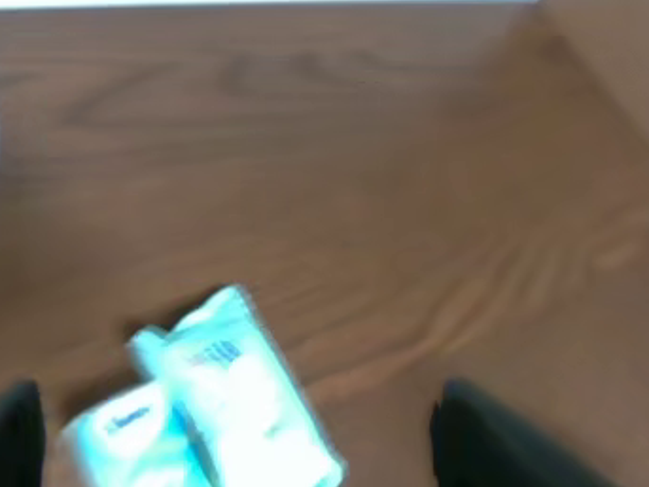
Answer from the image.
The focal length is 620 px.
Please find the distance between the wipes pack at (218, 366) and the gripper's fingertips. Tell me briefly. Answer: Something like 24.1 centimetres.
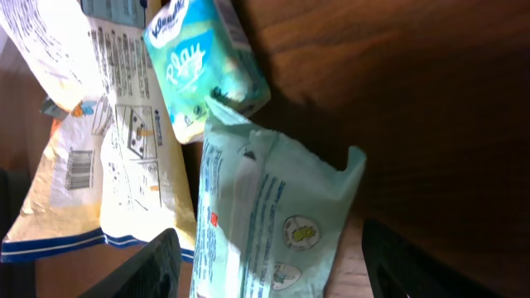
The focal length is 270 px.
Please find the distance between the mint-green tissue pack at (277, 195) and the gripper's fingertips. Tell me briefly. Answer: Something like 2.2 centimetres.
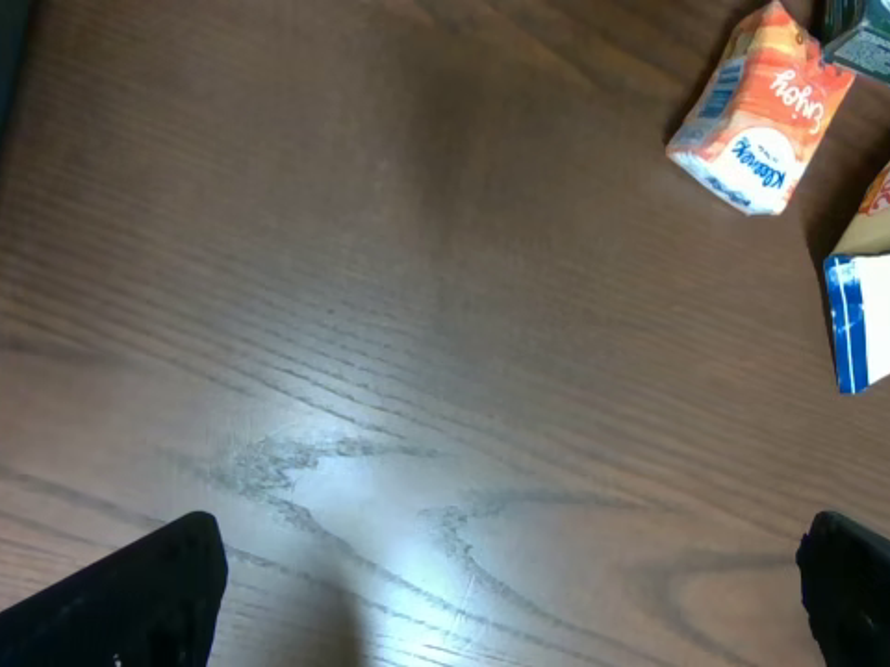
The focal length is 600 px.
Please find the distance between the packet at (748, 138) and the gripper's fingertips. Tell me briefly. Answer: Something like 21.2 centimetres.
